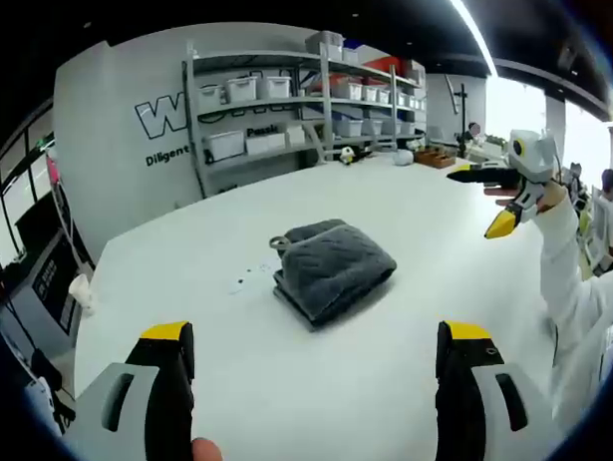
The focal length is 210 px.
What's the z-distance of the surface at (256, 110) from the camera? Looks like 232.8 cm.
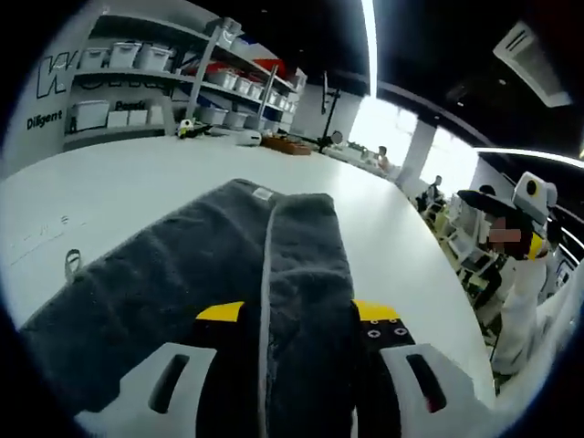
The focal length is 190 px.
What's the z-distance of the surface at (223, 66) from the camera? Looks like 230.1 cm.
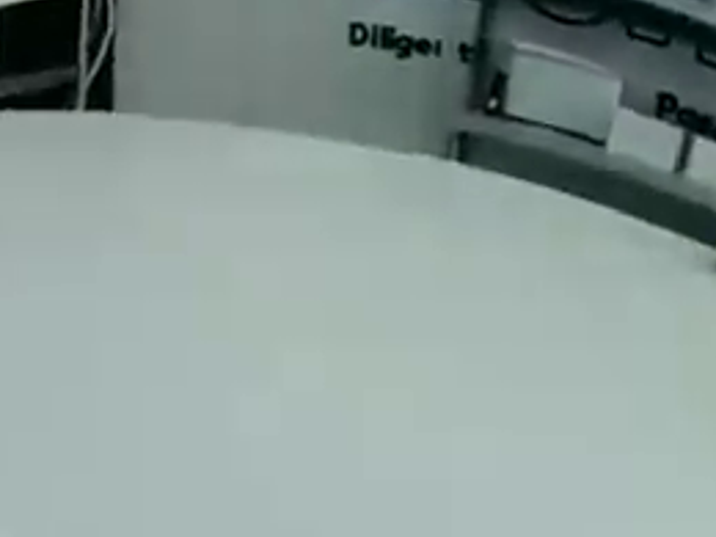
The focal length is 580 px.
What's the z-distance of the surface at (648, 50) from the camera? Looks like 201.7 cm.
